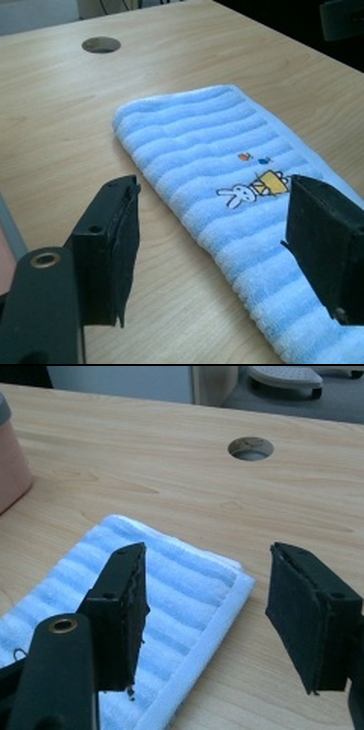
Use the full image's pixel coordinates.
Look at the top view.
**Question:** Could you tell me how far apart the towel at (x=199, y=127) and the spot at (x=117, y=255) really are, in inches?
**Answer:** Roughly 8.8 in.

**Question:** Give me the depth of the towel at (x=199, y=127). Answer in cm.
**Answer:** Roughly 28.8 cm.

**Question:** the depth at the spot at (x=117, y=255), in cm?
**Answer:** Roughly 7.6 cm.

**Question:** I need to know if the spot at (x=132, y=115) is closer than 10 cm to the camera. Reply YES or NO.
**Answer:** NO.

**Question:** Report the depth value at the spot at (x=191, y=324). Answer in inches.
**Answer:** Roughly 7.5 in.

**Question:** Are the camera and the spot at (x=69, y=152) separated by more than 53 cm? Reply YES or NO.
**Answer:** NO.

